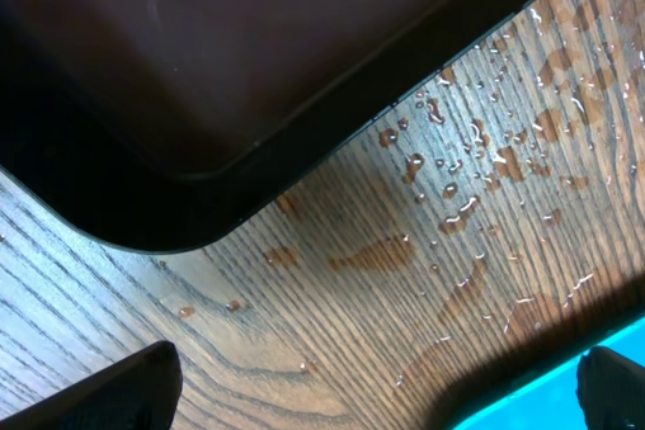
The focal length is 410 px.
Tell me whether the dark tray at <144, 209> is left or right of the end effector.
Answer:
Left
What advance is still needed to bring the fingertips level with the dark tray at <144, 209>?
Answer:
About 1 in
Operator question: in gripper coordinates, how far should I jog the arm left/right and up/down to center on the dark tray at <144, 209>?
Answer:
2 in to the left; 1 in up
